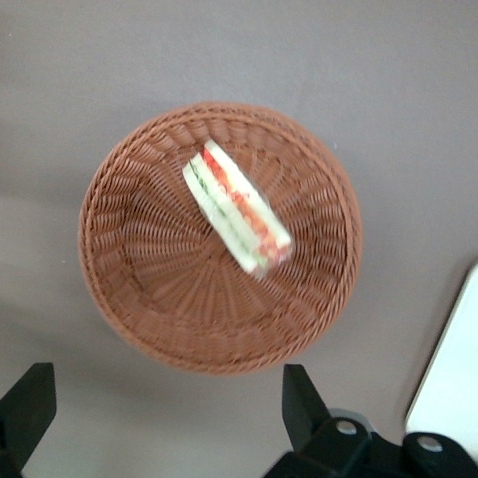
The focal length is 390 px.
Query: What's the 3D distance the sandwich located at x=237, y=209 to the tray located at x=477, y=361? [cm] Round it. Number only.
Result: 38
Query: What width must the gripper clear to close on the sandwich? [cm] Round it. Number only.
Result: 5
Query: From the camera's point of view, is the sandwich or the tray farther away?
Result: tray
